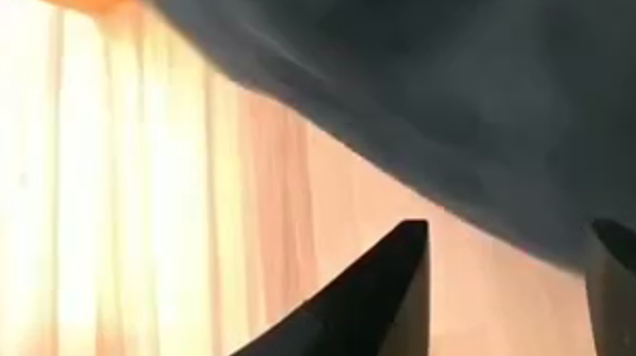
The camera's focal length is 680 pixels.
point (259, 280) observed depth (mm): 299
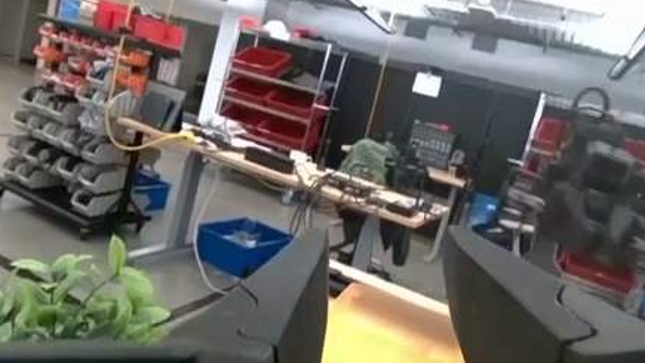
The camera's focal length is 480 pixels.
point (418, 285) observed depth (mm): 3744
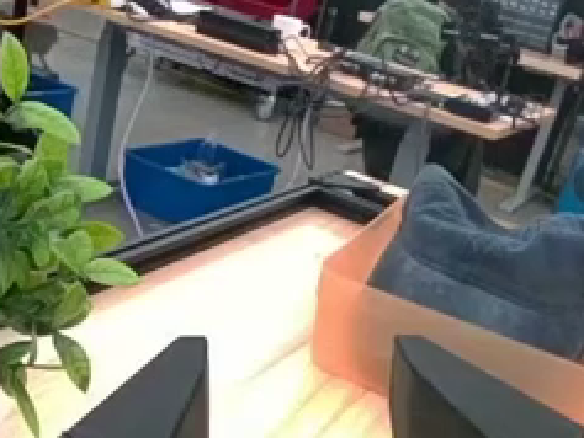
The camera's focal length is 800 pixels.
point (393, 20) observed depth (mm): 3202
